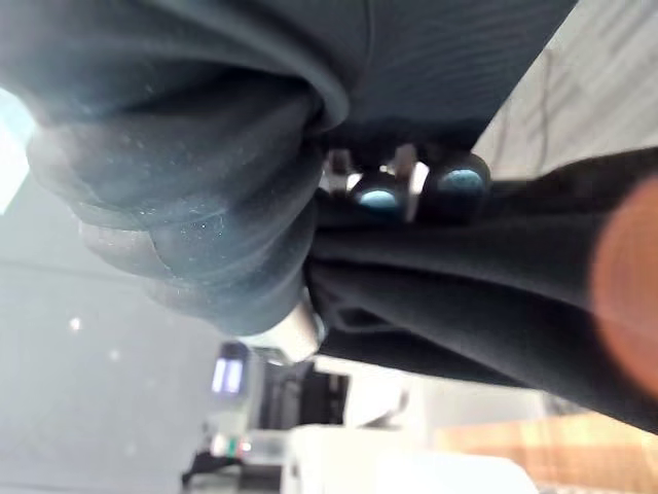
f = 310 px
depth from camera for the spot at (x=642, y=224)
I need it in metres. 0.068 m
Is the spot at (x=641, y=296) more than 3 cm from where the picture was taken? yes
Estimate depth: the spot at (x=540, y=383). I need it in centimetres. 7.5 cm
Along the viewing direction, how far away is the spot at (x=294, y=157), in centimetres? 6.5 cm
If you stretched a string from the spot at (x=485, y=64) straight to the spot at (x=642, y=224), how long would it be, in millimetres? 49 mm
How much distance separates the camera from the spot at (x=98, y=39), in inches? 1.6 in
